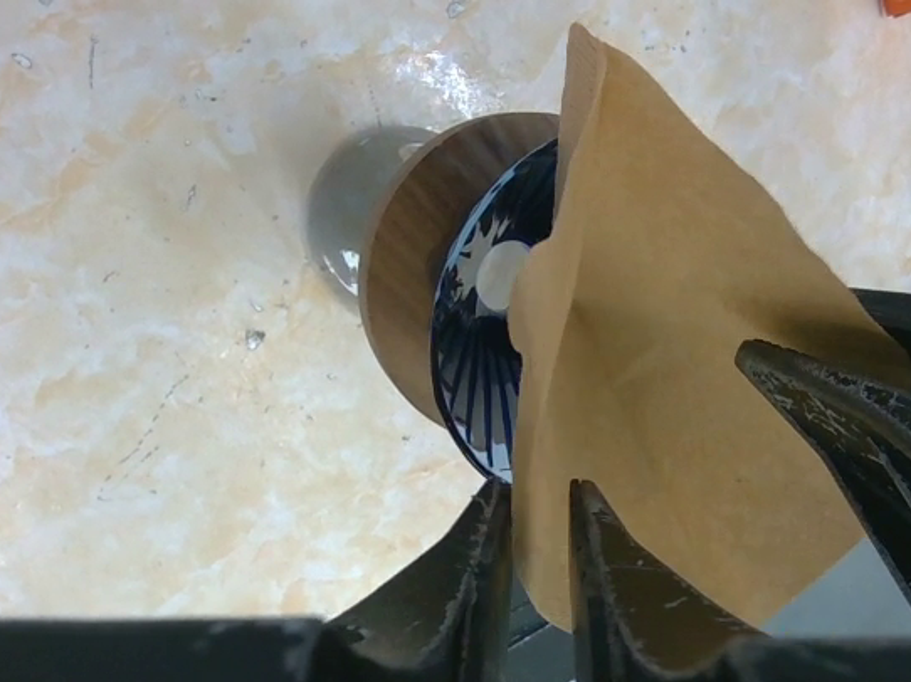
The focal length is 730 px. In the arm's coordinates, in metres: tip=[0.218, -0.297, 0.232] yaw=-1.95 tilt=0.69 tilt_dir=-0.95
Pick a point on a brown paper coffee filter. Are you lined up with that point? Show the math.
Brown paper coffee filter: pixel (674, 269)
Spot straight below the gripper: (474, 434)
Gap right in the image ≈ 0.028 m
Gap up in the image ≈ 0.046 m
Image right, in the arm's axes = (cos(yaw), sin(yaw)) = (cos(-1.95), sin(-1.95)) = (-0.370, -0.929)
Image up, in the arm's axes = (-sin(yaw), cos(yaw)) = (0.929, -0.370)
Move = gap right * image right + gap up * image up = 0.028 * (-0.370, -0.929) + 0.046 * (0.929, -0.370) = (0.032, -0.043) m
New position = tip + move = (0.218, -0.297) + (0.032, -0.043) = (0.250, -0.340) m
Distance to move = sqrt(0.032^2 + (-0.043)^2) = 0.054 m
Lined up (within 0.02 m)? 0.054 >= 0.02, so no
